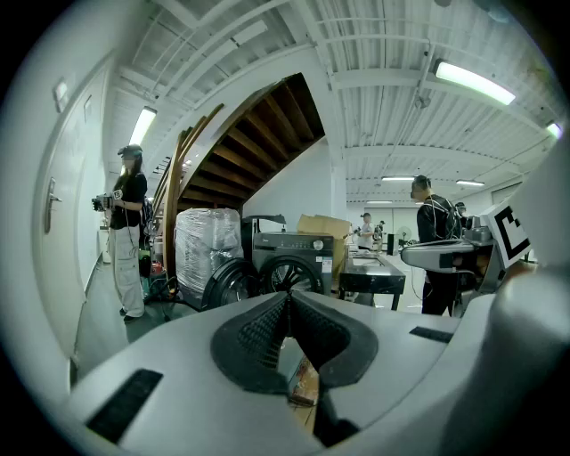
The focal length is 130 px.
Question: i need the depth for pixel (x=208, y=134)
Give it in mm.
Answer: 1317 millimetres

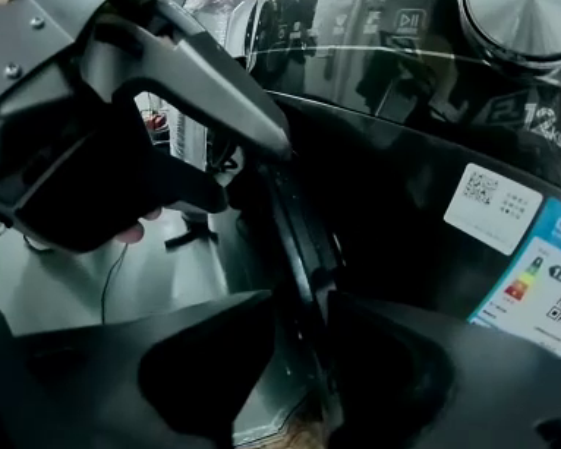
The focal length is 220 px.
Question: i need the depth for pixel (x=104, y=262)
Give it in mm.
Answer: 959 millimetres

